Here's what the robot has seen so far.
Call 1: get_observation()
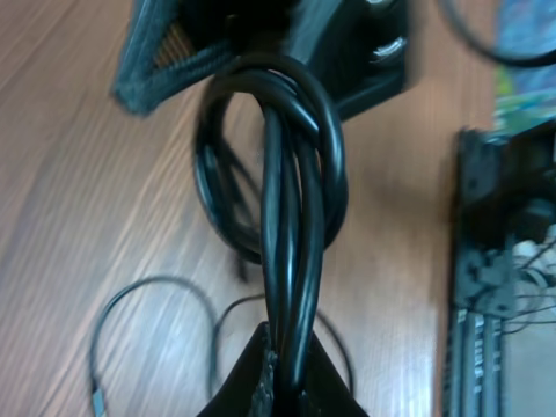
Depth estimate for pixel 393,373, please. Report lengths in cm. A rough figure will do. The camera is 38 cm from pixel 393,373.
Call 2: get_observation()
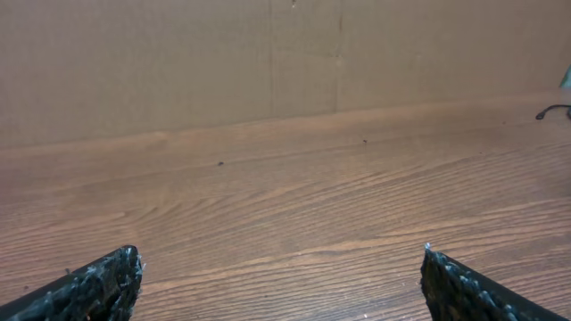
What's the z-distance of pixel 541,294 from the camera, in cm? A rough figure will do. Maybe 27 cm.
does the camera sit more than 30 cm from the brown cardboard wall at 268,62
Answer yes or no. Yes.
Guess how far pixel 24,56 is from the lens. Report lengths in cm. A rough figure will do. Around 48 cm.
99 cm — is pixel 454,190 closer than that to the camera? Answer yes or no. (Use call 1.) Yes.
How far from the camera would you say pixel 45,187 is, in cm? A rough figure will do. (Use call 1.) I'd say 42 cm.
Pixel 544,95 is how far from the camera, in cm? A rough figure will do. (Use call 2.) It's roughly 74 cm from the lens.
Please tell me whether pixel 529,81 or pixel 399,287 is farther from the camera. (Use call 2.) Pixel 529,81 is further away.
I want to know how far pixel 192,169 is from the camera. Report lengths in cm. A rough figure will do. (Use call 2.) I'd say 46 cm.
